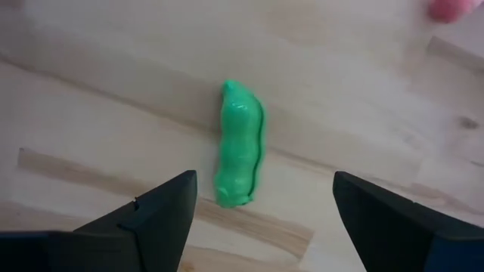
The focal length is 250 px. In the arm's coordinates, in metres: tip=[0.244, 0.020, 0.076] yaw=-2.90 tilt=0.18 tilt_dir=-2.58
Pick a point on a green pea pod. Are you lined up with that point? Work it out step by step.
Green pea pod: at (243, 143)
Spot straight below the gripper: (243, 140)
Offset right in the picture: about 0.000 m
Offset up in the picture: about -0.002 m
Picture right, in the arm's axes = (cos(yaw), sin(yaw)) = (cos(-2.90), sin(-2.90)) = (-0.971, -0.239)
Picture up, in the arm's axes = (-sin(yaw), cos(yaw)) = (0.239, -0.971)
Move = offset right * picture right + offset up * picture up = 0.000 * (-0.971, -0.239) + (-0.002) * (0.239, -0.971) = (0.000, 0.002) m
Goal = tip + move = (0.244, 0.020) + (0.000, 0.002) = (0.244, 0.022) m
Length of the move = sqrt(0.000^2 + 0.002^2) = 0.002 m
Lined up (within 0.02 m)? 0.002 < 0.02, so yes
